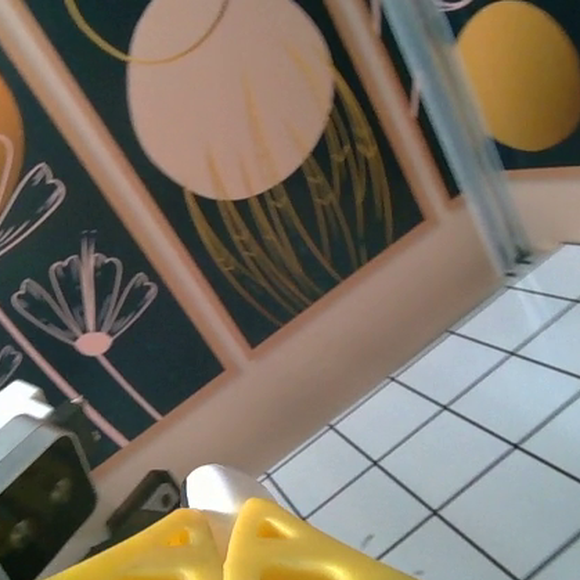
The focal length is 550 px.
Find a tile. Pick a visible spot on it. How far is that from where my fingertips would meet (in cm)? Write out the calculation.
Where the fingertips would meet: at (223, 539), depth: about 9.3 cm
Tile: at (523, 508), depth: about 45.8 cm
Forward = object depth - fingertip depth = 45.8 - 9.3 = 36.5 cm
Right of the fingertips: about 26.2 cm
Down from the fingertips: about 11.0 cm
Total distance = sqrt(forward^2 + right^2 + down^2) = sqrt(36.5^2 + 26.2^2 + 11.0^2) = 46.3 cm
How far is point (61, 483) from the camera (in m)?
0.18
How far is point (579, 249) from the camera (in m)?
0.69
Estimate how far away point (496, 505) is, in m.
0.47
